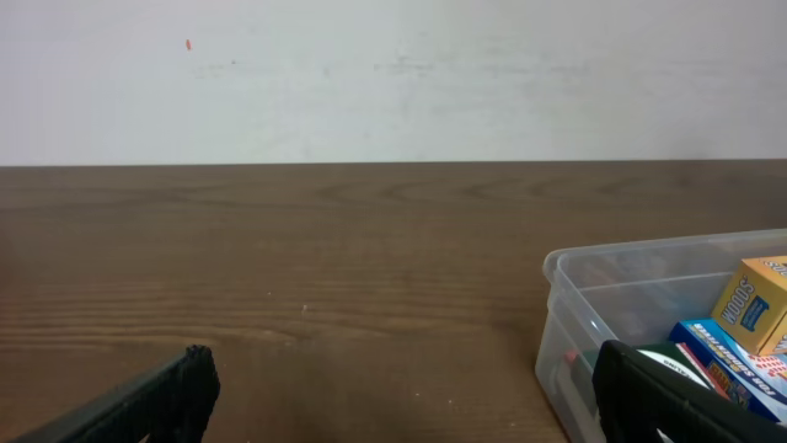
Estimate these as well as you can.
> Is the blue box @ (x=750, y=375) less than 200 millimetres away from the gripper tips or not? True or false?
false
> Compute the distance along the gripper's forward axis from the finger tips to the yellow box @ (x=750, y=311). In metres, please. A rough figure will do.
Looks like 0.15 metres.
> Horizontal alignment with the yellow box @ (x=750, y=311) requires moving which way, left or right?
Right!
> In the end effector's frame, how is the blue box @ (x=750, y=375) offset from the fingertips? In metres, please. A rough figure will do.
It's 0.23 metres right, 0.13 metres down and 0.12 metres forward.
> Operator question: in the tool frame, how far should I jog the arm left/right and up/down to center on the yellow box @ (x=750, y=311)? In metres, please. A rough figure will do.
Move 0.25 metres right and 0.11 metres down.
